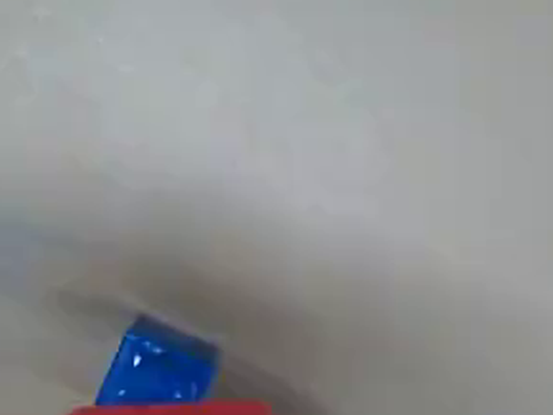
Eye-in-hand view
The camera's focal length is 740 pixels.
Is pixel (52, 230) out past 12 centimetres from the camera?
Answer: Yes
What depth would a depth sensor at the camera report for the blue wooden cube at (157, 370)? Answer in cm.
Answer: 22.4 centimetres
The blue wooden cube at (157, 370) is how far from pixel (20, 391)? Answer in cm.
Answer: 6.8 centimetres
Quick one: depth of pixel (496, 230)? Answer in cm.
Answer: 26.9 centimetres
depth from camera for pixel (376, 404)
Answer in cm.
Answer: 26.7 centimetres
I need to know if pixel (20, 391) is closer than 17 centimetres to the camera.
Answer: No
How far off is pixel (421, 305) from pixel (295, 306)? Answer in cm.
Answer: 4.5 centimetres
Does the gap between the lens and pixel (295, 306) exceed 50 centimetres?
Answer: No
